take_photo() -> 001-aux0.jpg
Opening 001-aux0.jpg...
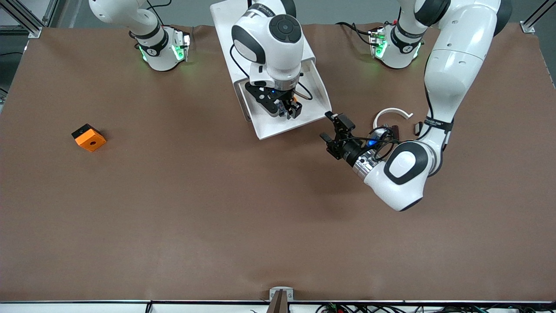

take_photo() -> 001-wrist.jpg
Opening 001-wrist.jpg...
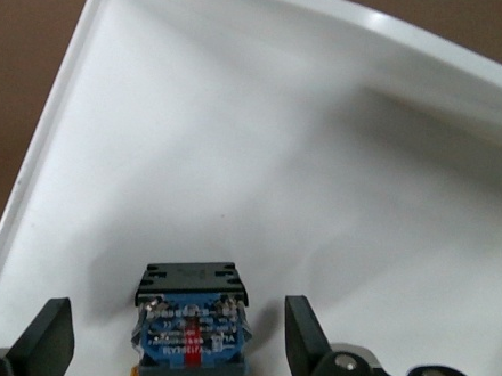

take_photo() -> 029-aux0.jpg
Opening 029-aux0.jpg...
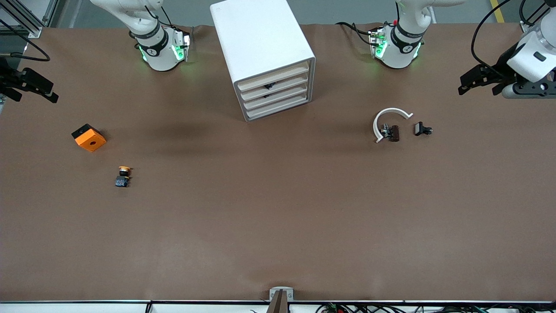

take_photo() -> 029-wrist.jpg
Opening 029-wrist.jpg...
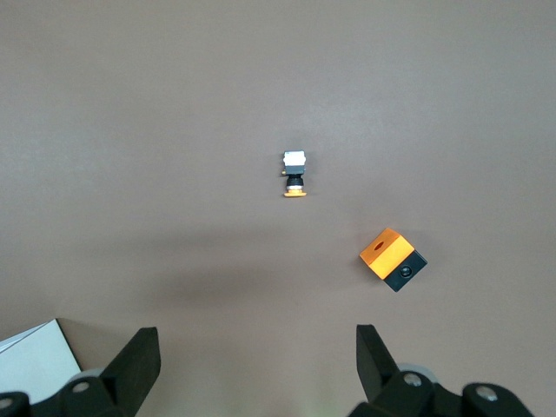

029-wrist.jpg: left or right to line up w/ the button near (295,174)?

I'd say right.

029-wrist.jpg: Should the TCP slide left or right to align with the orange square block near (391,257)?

Right.

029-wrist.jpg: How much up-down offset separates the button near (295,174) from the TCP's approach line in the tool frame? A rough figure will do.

Move 0.07 meters up.

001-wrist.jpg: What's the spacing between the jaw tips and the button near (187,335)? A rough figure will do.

I estimate 0.04 meters.

